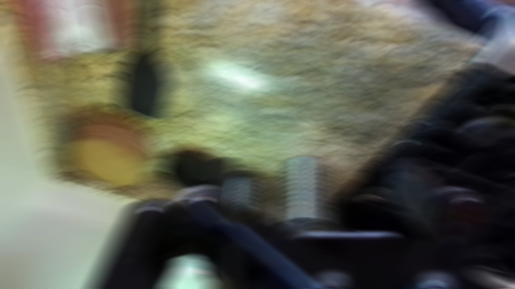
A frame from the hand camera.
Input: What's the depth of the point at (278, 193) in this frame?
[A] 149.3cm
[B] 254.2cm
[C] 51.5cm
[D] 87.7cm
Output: D
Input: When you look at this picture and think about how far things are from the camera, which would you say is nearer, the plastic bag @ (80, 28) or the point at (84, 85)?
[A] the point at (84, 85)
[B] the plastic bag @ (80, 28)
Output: B
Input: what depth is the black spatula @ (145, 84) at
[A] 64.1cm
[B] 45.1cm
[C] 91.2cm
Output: A
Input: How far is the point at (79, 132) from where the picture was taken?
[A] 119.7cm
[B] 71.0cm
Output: B
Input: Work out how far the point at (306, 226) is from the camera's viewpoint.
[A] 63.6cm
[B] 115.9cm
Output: A
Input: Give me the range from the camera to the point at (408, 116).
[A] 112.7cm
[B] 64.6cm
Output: B
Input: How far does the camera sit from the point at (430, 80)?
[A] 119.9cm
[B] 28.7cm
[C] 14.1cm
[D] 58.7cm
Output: D
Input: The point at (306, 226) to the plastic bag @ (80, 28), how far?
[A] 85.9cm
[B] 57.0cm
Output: B
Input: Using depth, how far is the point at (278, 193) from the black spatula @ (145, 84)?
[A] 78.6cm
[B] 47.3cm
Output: B
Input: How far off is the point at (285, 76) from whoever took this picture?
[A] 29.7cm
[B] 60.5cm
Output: B
